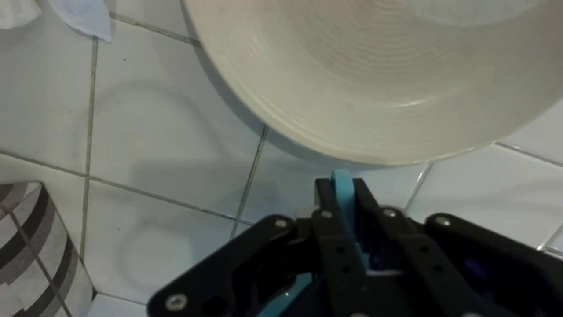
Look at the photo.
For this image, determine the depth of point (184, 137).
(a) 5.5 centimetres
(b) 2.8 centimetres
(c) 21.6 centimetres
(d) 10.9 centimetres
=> c
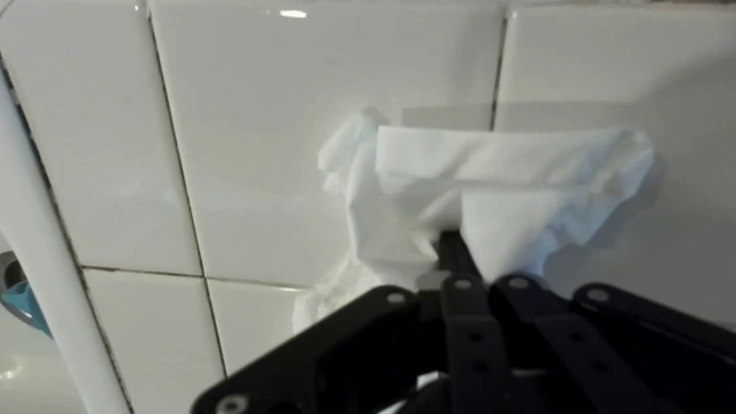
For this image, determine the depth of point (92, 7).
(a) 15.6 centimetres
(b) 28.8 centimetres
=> a
